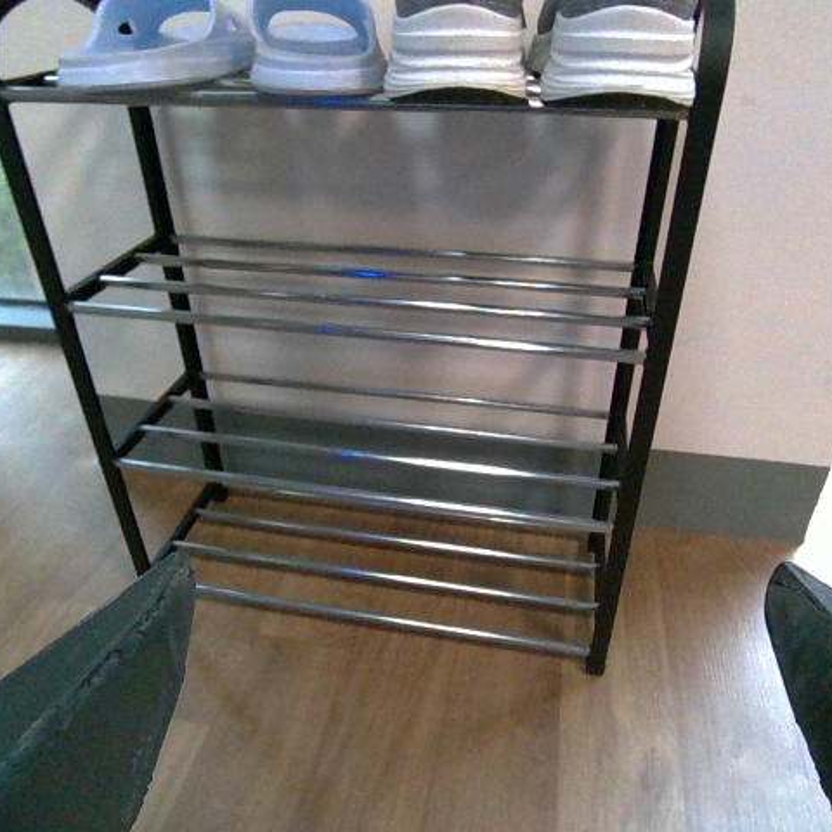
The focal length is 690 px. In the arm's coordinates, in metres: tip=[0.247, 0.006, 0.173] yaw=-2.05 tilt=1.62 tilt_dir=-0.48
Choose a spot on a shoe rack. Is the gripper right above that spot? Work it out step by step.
Shoe rack: at (650, 347)
Spot straight below the gripper: below the picture
Error right in the picture ≈ 0.150 m
Error up in the picture ≈ 0.388 m
Picture right, in the arm's axes = (cos(yaw), sin(yaw)) = (cos(-2.05), sin(-2.05)) = (-0.461, -0.887)
Picture up, in the arm's axes = (-sin(yaw), cos(yaw)) = (0.887, -0.461)
Move = error right × picture right + error up × picture up = 0.150 × (-0.461, -0.887) + 0.388 × (0.887, -0.461) = (0.275, -0.312) m
New position = tip + move = (0.247, 0.006) + (0.275, -0.312) = (0.522, -0.306) m
Distance to move = √(0.275² + (-0.312)²) = 0.416 m
Lined up (within 0.02 m)? 0.416 ≥ 0.02, so no
